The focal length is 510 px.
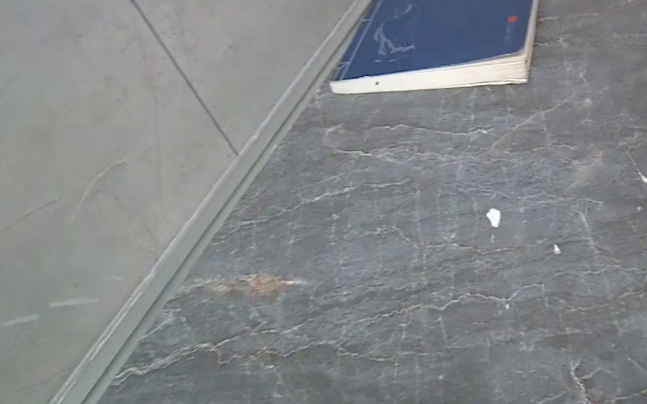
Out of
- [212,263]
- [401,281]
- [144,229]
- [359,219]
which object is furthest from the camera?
[144,229]

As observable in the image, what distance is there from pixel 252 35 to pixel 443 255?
10.36 inches

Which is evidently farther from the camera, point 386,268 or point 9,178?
point 9,178

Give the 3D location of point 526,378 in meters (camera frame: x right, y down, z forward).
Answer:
(0.074, 0.061, 0.178)

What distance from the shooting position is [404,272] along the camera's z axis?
230mm

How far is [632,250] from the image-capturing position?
0.19 m

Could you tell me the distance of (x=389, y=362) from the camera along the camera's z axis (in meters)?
0.21

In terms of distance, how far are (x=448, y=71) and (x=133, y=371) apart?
8.29 inches

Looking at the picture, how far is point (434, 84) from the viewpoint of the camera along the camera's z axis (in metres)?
0.30

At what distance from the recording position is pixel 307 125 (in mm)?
330

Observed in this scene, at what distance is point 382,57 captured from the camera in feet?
1.07

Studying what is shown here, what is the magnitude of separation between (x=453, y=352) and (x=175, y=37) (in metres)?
0.27

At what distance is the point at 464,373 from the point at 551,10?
23.7 centimetres

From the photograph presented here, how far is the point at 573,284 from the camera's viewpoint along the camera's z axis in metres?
0.19

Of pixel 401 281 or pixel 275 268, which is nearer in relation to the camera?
pixel 401 281

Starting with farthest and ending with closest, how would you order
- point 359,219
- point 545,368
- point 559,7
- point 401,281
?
point 559,7 → point 359,219 → point 401,281 → point 545,368

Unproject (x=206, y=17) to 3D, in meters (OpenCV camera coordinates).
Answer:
(-0.076, -0.121, 0.385)

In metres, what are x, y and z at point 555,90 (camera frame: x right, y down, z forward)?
(0.129, -0.059, 0.262)

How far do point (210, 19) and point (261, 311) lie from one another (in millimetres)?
221

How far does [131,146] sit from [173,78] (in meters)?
0.05

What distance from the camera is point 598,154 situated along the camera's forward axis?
0.730 ft

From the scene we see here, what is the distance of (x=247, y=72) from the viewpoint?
0.42 metres

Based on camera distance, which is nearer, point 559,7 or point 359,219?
point 359,219
